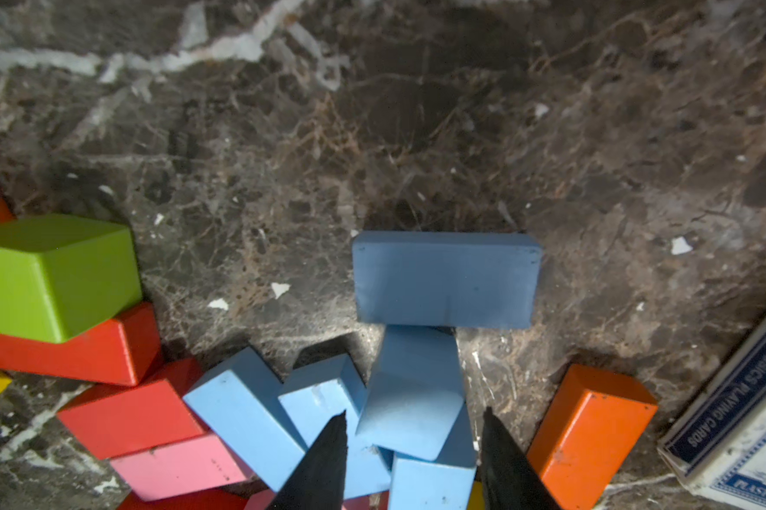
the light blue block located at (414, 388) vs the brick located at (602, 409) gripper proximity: light blue block
